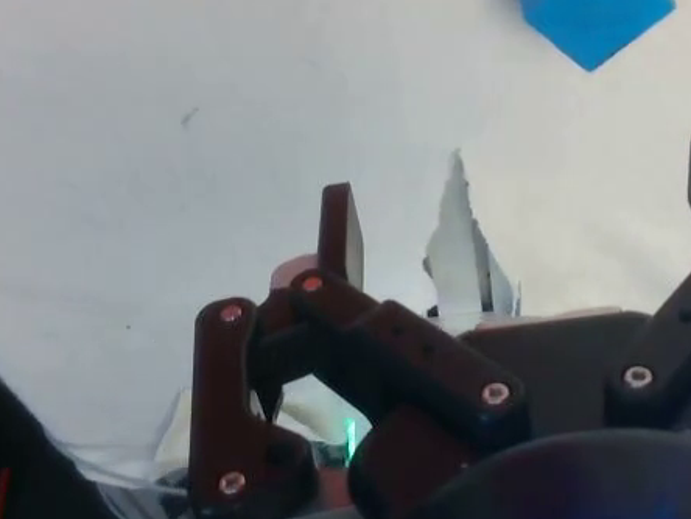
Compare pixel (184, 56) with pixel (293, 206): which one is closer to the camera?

pixel (184, 56)

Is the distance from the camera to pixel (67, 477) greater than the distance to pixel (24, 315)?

yes

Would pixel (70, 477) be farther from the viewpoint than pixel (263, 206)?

yes

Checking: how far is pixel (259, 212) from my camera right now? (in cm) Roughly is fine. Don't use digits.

sixty centimetres

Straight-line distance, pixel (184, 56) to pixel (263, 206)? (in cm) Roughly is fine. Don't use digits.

twelve centimetres

